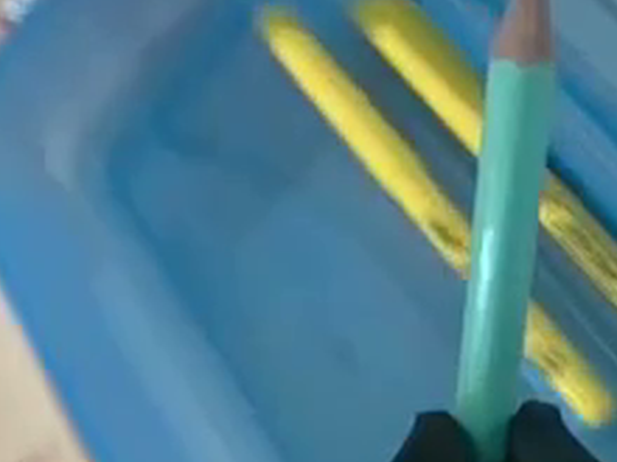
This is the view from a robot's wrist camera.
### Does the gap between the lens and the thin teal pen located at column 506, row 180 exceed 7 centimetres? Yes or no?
yes

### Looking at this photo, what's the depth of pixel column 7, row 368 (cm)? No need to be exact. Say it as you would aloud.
thirty-two centimetres

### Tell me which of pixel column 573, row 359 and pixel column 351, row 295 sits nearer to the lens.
pixel column 573, row 359

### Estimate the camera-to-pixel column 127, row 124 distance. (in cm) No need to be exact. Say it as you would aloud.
thirty centimetres

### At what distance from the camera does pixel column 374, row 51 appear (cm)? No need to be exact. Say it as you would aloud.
twenty-five centimetres

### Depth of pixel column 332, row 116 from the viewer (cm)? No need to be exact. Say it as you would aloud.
twenty-four centimetres

